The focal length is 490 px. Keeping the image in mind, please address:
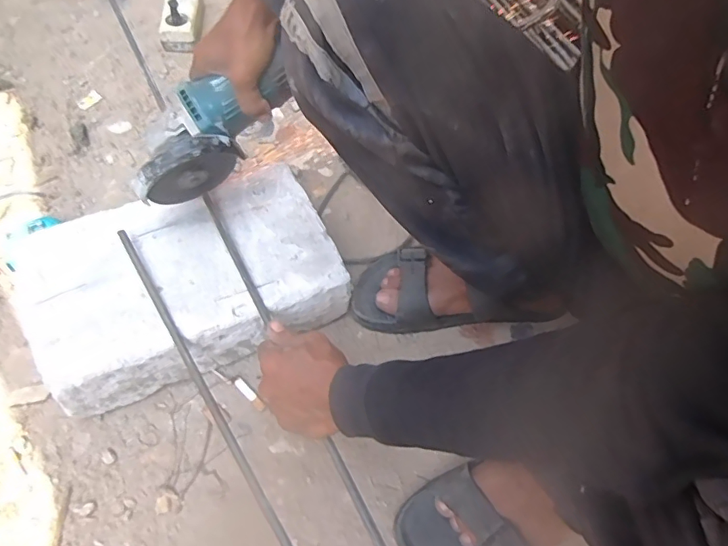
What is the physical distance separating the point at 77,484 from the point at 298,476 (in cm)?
22.7

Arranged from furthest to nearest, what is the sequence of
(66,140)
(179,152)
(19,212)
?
1. (66,140)
2. (19,212)
3. (179,152)

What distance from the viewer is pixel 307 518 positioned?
507mm

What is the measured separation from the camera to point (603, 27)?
24.8 centimetres

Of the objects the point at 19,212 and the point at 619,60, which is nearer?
the point at 619,60

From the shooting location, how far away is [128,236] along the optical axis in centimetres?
54.0

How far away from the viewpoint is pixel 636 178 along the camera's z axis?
0.26 metres

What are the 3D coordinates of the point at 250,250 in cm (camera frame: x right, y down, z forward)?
(-12.7, -2.5, 54.5)

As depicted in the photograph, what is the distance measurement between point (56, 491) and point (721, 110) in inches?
24.59

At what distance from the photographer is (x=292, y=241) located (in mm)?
555

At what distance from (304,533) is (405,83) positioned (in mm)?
440

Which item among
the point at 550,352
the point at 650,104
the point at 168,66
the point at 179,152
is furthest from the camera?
the point at 168,66

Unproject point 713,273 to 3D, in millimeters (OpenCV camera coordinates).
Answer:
(154, 0, 215)

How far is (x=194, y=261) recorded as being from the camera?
53.9cm

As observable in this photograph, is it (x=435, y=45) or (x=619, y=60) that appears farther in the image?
(x=435, y=45)

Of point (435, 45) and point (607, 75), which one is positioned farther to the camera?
point (435, 45)

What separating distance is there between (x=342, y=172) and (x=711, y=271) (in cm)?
56.4

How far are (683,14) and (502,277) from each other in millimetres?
309

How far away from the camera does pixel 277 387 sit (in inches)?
17.15

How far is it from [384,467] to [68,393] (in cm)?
32.9

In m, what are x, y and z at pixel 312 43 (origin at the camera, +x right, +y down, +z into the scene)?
(-0.033, -0.146, 0.312)

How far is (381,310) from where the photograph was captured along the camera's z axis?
24.02 inches

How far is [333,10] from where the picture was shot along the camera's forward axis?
0.30m
